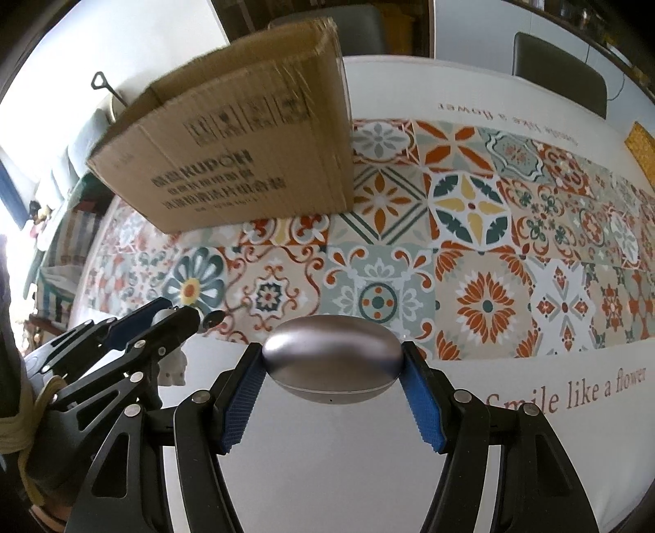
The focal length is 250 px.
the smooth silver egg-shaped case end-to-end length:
59 millimeters
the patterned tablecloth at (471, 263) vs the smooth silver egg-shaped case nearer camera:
The smooth silver egg-shaped case
